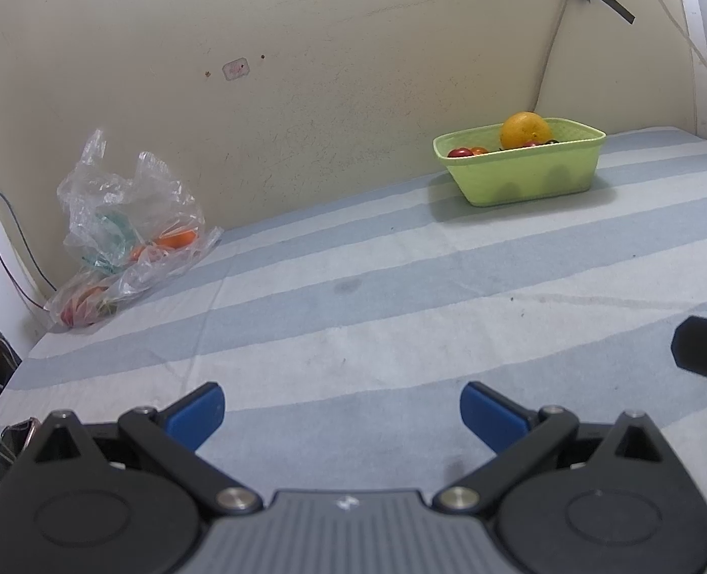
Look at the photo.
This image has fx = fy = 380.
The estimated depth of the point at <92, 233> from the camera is forty centimetres.
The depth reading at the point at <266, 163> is forty-eight centimetres.
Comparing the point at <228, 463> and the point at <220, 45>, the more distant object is the point at <220, 45>.
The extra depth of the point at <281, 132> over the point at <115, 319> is eight centimetres.
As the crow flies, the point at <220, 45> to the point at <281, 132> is fifteen centimetres.
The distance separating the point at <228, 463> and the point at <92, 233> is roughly thirty-nine centimetres.
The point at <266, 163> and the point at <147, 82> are twenty-one centimetres apart.
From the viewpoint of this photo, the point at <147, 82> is forty centimetres away.
